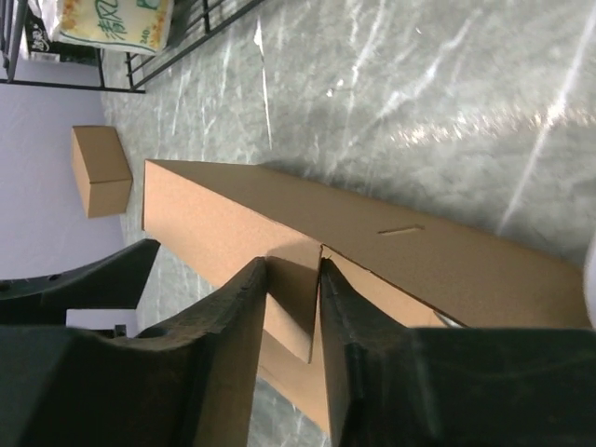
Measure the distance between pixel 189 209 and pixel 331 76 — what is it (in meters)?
0.12

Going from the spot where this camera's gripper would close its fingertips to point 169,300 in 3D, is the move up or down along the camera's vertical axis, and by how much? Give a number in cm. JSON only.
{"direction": "down", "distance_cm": 9.8}

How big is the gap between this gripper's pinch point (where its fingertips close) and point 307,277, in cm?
1.8

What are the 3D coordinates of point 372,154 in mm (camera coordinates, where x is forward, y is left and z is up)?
(213, -39, 39)

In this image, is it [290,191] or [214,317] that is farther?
[290,191]

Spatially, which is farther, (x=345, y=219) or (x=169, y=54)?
(x=169, y=54)

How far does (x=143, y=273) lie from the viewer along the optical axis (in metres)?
0.29

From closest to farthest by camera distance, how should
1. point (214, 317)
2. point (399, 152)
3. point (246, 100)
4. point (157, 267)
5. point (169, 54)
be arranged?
1. point (214, 317)
2. point (399, 152)
3. point (246, 100)
4. point (169, 54)
5. point (157, 267)

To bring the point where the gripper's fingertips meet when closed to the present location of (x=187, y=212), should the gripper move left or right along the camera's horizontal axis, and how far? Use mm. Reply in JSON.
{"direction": "left", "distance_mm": 58}

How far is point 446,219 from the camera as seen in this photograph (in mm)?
184

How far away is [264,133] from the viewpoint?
29.1 cm

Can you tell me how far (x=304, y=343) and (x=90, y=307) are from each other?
0.761 ft

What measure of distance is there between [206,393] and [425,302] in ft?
0.21

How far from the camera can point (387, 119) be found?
0.658 feet

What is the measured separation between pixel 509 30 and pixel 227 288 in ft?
0.49

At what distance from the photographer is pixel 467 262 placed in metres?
0.13

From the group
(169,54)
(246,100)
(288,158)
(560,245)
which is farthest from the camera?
(169,54)

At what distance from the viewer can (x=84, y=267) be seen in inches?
11.06

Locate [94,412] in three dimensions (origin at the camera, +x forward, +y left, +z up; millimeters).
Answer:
(36, 21, -19)

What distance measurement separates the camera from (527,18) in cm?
14.3

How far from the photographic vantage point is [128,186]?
0.59 metres

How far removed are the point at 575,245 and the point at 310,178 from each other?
0.518 feet

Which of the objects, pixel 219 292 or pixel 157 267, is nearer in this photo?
pixel 219 292

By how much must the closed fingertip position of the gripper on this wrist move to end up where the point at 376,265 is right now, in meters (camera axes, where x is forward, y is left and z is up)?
(-0.031, -0.028, 0.004)

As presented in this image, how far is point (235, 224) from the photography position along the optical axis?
16.4 centimetres

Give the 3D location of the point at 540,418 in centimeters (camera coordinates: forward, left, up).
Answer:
(2.9, -1.9, -1.6)

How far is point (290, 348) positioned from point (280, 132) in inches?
6.90
